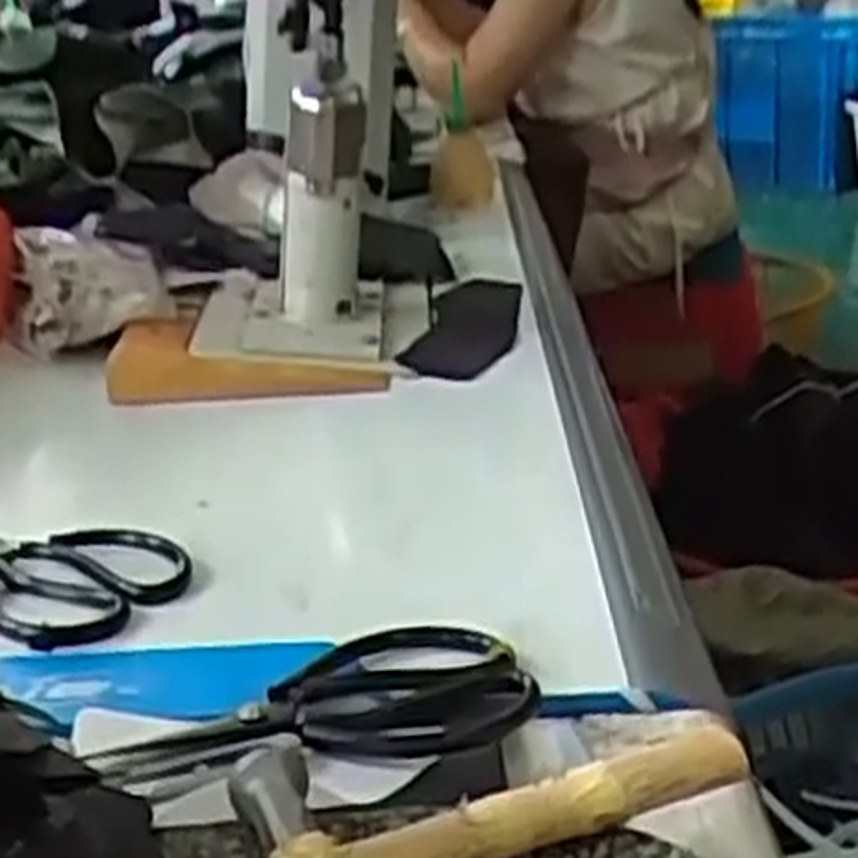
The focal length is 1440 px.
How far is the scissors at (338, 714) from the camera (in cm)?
61.9
